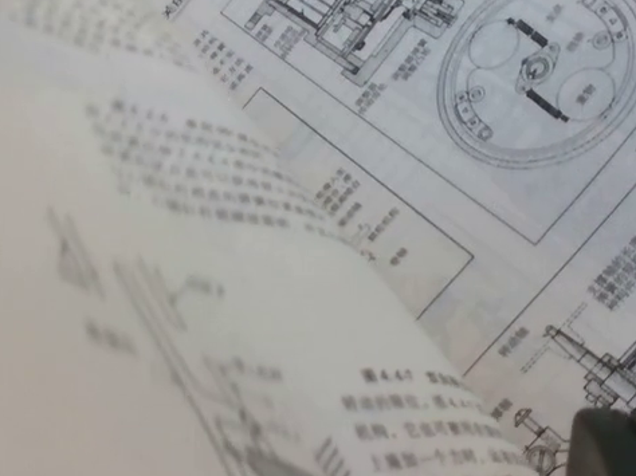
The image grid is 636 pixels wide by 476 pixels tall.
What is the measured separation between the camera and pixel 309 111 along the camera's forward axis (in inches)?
9.11

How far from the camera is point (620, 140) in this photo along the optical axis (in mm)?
179

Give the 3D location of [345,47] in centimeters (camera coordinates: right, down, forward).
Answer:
(0.8, -5.4, 23.2)

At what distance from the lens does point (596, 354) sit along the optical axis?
16.7cm

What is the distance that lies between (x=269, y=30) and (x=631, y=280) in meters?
0.136

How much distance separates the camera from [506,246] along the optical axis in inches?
7.30

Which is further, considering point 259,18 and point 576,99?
point 259,18

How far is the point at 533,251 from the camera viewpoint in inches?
7.15

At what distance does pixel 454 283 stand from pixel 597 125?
47mm

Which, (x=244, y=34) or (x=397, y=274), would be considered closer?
(x=397, y=274)

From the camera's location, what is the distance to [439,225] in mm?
197

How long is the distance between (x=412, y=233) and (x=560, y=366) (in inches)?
1.93

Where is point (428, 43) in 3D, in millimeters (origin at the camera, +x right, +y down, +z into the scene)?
(29, -51, 216)

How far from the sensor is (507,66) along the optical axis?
201 mm

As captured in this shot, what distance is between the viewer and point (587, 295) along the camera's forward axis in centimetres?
17.2

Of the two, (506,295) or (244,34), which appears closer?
(506,295)

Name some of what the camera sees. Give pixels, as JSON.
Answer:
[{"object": "curved page", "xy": [153, 335]}]

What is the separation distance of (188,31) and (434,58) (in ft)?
0.318
